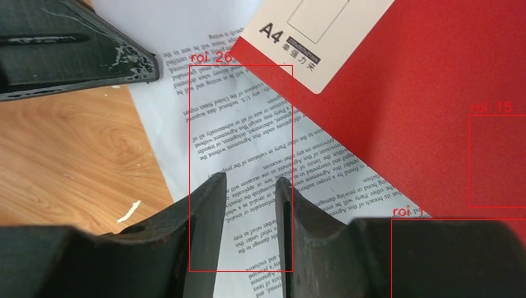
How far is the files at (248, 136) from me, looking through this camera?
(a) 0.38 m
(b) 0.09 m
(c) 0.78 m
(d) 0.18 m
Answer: d
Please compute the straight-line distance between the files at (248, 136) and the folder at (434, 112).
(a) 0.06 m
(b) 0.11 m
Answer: b
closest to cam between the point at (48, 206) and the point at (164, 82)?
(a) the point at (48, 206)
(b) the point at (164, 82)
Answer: b
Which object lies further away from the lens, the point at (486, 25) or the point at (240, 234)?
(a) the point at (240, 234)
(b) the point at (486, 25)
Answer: a
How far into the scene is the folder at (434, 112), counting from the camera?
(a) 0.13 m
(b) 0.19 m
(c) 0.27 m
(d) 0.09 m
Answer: a
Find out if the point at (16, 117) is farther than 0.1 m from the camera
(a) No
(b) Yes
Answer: b
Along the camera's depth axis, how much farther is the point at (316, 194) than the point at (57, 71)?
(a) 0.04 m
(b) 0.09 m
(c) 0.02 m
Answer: a
